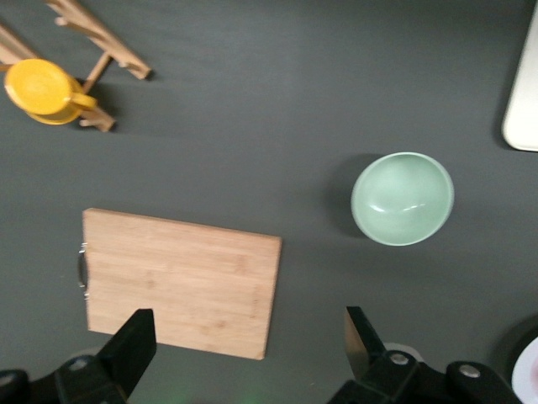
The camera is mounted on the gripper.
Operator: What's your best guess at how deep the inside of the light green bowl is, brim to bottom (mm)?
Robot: about 41 millimeters
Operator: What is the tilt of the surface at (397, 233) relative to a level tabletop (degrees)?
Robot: about 52 deg
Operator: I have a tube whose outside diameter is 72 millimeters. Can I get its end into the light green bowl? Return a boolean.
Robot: true
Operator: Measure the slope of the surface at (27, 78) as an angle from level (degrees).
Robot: about 29 deg
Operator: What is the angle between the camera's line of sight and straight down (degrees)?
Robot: about 16 deg
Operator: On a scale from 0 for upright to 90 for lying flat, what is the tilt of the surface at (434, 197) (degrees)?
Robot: about 41 deg
